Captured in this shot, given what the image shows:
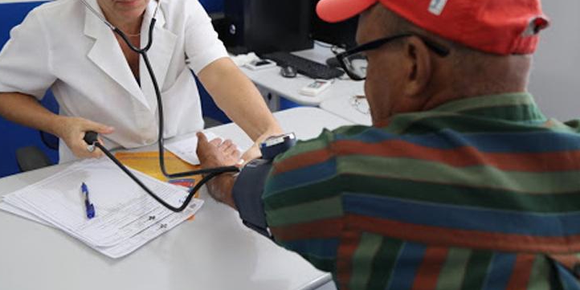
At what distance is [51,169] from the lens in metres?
1.18

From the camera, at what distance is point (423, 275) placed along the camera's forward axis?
20.4 inches

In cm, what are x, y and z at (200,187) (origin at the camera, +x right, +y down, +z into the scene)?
(-19, 9, 104)

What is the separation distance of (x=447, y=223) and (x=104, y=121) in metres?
1.10

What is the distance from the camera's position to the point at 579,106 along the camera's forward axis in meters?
2.05

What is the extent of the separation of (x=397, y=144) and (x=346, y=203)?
89 mm

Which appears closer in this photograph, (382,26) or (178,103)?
(382,26)

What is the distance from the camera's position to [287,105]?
8.01ft

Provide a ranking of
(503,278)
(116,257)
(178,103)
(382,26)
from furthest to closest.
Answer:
(178,103) → (116,257) → (382,26) → (503,278)

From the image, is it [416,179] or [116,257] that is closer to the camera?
[416,179]

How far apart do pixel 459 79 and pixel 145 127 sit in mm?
974

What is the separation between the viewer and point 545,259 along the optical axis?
1.65 feet

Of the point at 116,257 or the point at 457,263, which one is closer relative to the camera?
the point at 457,263

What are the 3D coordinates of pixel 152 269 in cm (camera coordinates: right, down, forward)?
(-24, 21, 84)

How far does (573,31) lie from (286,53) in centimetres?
127

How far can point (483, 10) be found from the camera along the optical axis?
54cm

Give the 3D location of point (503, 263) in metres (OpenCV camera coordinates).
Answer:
(0.22, 0.12, 0.50)

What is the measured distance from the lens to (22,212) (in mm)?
992

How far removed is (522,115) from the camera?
22.1 inches

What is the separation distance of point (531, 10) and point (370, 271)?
0.36 meters

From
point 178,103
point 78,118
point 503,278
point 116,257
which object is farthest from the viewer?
point 178,103

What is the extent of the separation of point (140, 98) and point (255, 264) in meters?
0.65

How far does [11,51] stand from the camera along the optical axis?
127cm
